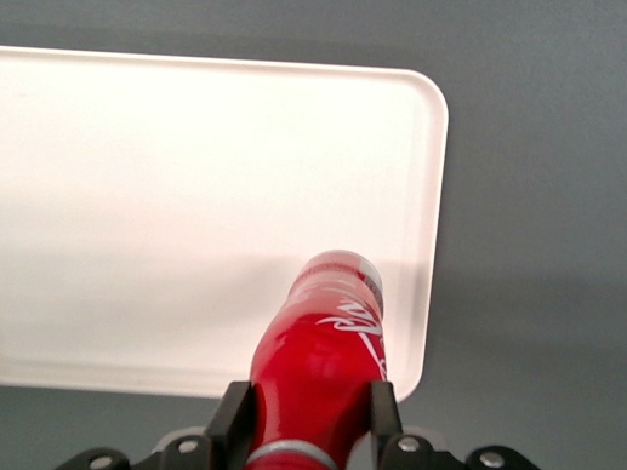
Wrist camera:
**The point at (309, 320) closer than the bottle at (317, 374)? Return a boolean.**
false

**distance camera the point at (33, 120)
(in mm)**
372 millimeters

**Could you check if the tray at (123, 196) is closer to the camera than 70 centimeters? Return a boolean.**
true

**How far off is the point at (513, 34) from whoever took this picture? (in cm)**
34.8 centimeters

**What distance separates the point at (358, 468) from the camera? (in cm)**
39.4 centimeters

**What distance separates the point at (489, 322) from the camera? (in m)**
0.390 meters

